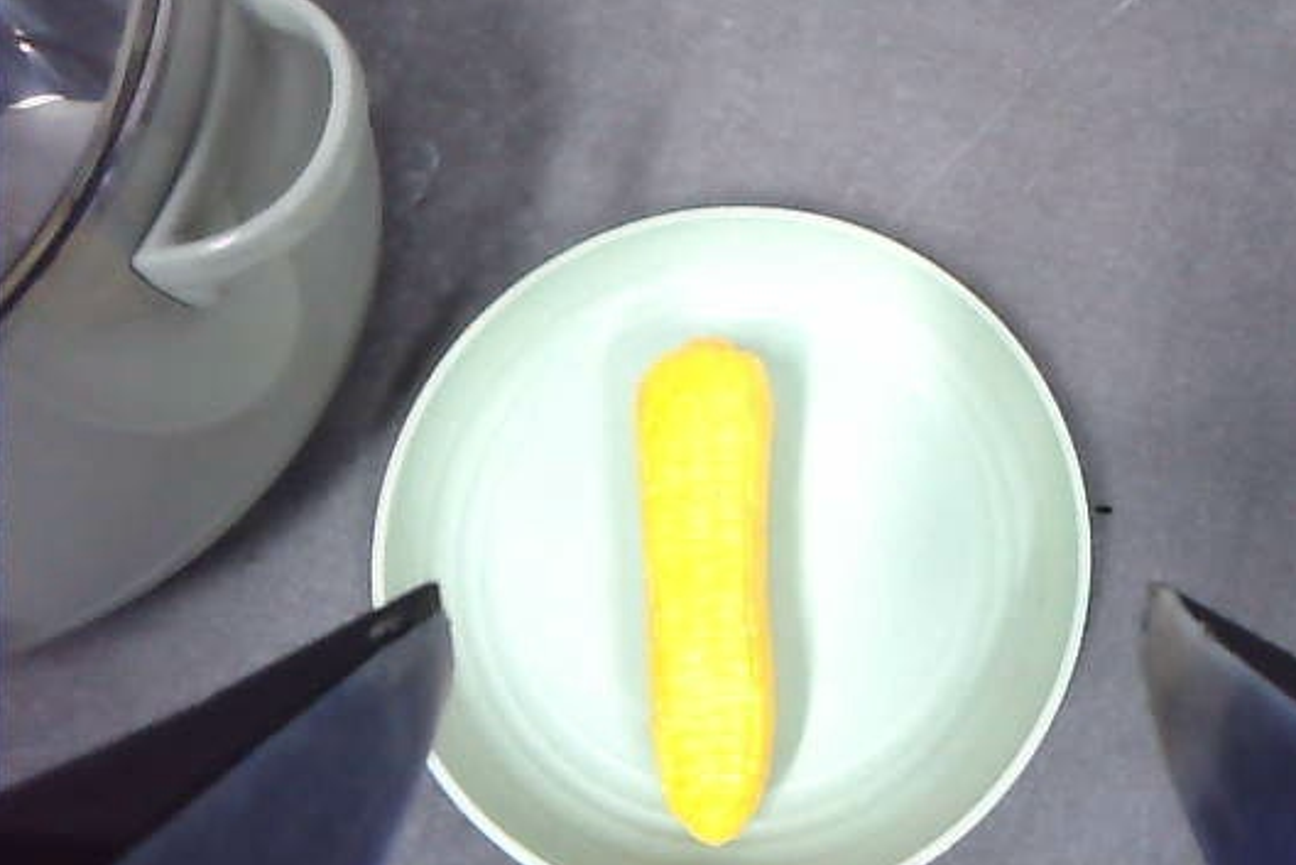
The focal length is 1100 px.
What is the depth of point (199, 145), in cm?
24.0
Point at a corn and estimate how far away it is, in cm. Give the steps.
Position in the image: (709, 586)
Edges: (704, 339), (704, 841)
Apparent size = 841 - 339 = 502 px
Real size ≈ 13.4 cm
Distance = focal length · real size / apparent size = 1100 · 13.4 / 502 = 29.4 cm
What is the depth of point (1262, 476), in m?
0.336
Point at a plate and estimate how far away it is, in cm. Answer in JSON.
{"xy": [976, 525], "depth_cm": 32.7}
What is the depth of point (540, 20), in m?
0.389
